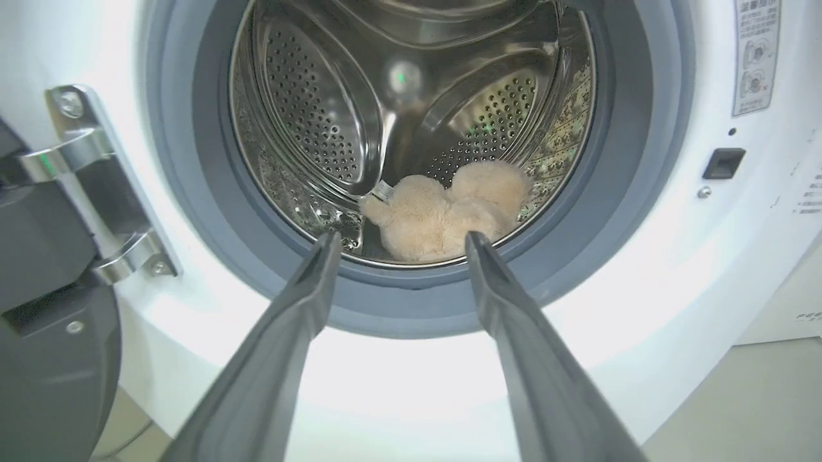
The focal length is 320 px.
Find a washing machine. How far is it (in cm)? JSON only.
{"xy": [212, 117], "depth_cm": 22.0}
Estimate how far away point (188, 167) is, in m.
0.202
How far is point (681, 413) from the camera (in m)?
0.519
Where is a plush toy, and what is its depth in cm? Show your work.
Pixel: (426, 217)
Edges: (379, 226), (526, 198)
Apparent size = √((526 − 379)² + (226 − 198)²) = 150 px
Physical size ≈ 21.3 cm
Depth = focal length × physical size ÷ apparent size = 320 × 21.3 ÷ 150 = 45.4 cm
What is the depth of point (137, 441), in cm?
50.9
